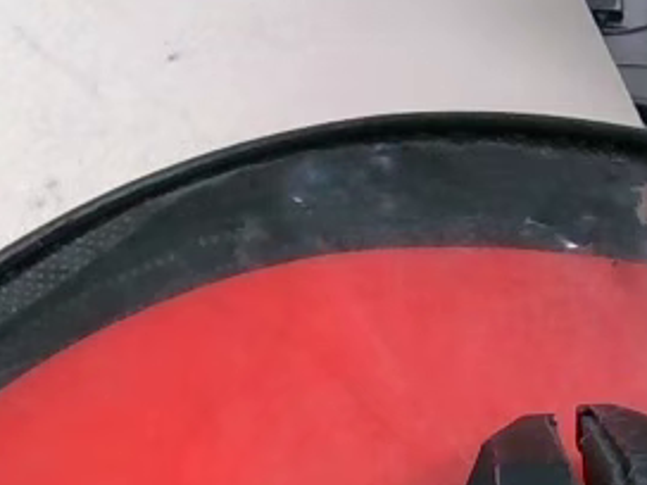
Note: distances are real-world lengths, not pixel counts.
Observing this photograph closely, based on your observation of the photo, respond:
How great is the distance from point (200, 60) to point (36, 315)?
97 mm

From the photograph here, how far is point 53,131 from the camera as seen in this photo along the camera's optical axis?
0.662 feet

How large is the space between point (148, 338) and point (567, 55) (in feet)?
0.402

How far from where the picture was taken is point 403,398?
122mm

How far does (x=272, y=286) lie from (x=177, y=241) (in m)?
0.016

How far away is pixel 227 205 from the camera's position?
0.472 feet

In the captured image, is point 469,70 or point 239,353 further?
point 469,70

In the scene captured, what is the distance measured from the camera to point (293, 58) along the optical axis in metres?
0.215

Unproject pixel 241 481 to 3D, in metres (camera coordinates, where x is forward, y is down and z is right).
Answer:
(0.114, 0.029, -0.010)

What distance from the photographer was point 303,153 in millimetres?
146

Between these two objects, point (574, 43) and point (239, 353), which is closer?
point (239, 353)

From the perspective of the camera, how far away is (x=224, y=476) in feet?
0.377

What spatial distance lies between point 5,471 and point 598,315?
7.9 centimetres

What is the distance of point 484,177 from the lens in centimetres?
14.0

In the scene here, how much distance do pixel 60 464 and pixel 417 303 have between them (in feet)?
0.165

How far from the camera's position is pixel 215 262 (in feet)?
0.456

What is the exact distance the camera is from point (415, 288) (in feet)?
0.436

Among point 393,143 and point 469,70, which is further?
point 469,70

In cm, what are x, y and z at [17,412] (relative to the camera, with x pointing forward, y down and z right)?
(12.4, 2.2, -3.8)

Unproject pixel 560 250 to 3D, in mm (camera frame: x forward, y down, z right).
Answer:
(134, 1, 35)
